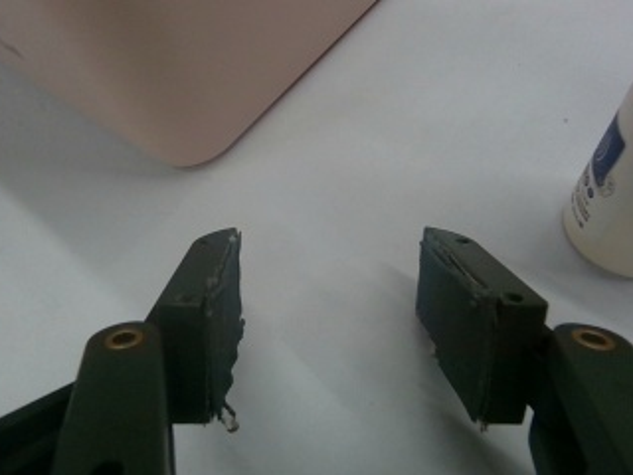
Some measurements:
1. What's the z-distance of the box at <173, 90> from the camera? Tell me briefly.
The box at <173, 90> has a depth from the camera of 0.125 meters.
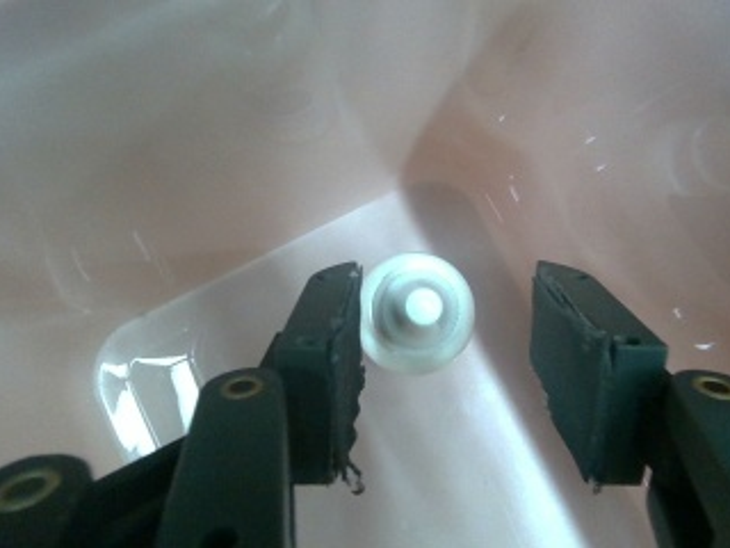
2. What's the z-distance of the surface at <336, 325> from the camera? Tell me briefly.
The surface at <336, 325> has a depth from the camera of 0.080 meters.
